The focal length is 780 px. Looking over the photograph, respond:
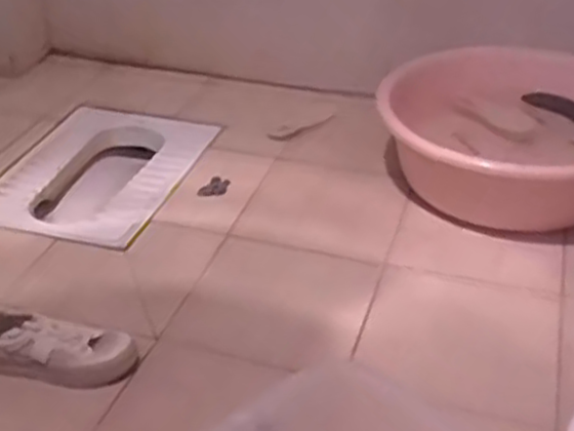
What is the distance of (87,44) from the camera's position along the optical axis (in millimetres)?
2130

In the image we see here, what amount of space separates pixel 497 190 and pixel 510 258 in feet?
0.616

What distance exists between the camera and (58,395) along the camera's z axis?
1081mm

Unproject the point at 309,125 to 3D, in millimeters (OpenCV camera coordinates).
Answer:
(50, -202, 1748)

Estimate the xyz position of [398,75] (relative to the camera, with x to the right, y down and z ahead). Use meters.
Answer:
(0.246, -0.310, 1.721)

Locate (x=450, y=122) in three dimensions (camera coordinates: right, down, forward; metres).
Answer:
(0.343, -0.195, 1.631)

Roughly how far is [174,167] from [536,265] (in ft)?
2.455

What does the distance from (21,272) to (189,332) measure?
1.127 feet

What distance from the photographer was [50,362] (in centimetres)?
111.6

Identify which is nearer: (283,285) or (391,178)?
(283,285)

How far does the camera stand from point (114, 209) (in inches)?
59.57

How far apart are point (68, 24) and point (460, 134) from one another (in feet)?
3.664

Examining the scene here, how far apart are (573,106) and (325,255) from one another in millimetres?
634

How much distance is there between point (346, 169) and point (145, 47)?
0.865 metres

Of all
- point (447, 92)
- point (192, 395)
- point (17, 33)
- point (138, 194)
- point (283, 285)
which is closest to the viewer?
point (192, 395)

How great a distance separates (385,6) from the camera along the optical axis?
207.0 centimetres

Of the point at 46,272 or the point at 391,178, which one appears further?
the point at 391,178

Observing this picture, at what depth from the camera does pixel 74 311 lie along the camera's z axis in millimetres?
1260

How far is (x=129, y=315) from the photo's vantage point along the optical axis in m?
1.275

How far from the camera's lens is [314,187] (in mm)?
1532

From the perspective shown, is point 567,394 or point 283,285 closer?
point 567,394

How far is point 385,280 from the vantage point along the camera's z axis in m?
1.325

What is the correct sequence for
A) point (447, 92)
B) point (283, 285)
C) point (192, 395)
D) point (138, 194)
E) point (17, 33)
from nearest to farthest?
point (192, 395), point (283, 285), point (138, 194), point (447, 92), point (17, 33)
